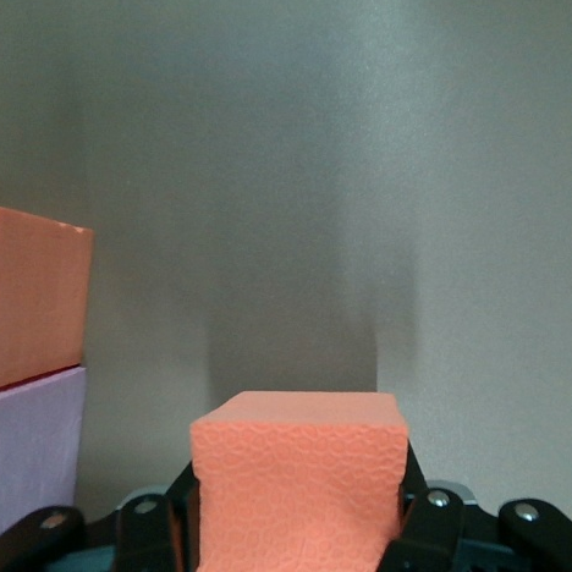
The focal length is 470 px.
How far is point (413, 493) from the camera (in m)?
0.120
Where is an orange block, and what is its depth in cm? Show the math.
Position in the image: (16, 267)
Opposite edges: (18, 212), (18, 380)
Size in the image = 380 − 212 = 168 px
Physical size ≈ 5.8 cm
Distance = focal length × physical size / size in the image = 470 × 5.8 / 168 = 16.2 cm
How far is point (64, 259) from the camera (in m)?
0.186
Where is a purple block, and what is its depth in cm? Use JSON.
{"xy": [11, 438], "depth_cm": 15.9}
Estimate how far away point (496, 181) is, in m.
0.211
